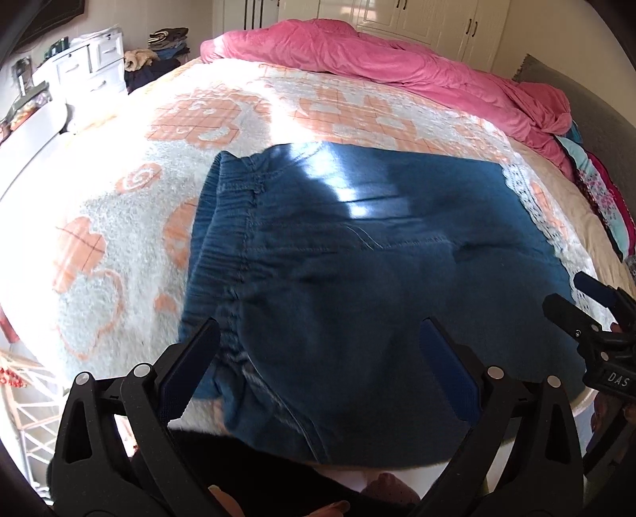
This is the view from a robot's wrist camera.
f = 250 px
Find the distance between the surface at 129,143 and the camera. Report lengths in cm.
about 28.0 centimeters
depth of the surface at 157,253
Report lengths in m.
about 0.178 meters
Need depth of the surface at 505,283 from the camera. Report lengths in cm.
about 19.6 centimeters
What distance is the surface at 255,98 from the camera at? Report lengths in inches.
about 16.0 inches
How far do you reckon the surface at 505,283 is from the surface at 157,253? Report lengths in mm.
about 331 millimeters
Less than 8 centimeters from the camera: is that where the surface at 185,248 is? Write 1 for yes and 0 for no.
0
